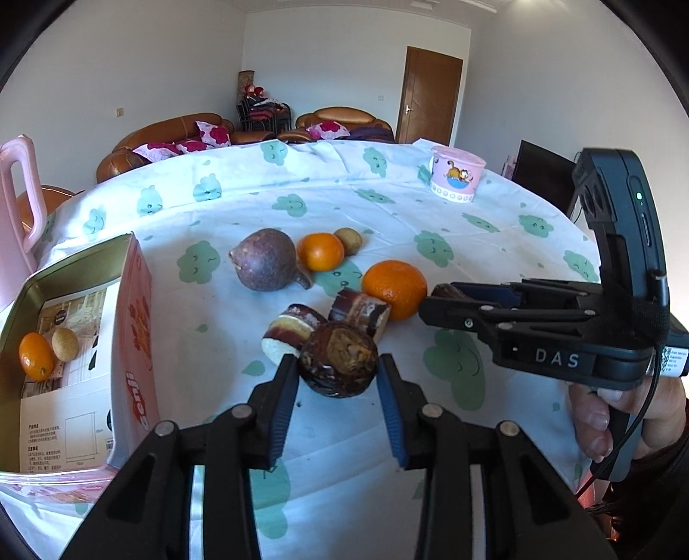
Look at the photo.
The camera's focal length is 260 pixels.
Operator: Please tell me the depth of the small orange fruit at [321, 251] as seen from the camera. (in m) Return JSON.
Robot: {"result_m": 0.208}
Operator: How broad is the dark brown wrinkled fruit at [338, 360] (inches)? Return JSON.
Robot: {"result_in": 1.3}
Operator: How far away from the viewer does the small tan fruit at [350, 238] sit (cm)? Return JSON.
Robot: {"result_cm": 23.3}
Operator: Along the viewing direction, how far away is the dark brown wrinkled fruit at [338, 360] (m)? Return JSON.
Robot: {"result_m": 0.109}
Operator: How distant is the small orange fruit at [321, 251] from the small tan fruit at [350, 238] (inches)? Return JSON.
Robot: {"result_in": 1.5}
